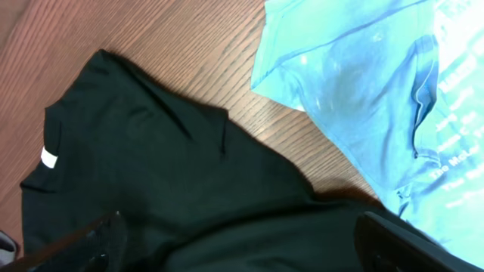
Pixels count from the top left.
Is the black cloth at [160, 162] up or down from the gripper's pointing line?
The gripper should go down.
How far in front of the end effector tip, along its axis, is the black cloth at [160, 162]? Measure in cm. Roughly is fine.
Approx. 26 cm.
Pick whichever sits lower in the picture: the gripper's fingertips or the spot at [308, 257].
In the picture, the spot at [308, 257] appears lower than the gripper's fingertips.
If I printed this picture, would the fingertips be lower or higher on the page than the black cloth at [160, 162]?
In the picture, the fingertips appear lower than the black cloth at [160, 162].
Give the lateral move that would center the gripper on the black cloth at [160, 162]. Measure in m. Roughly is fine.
It's 0.13 m left.
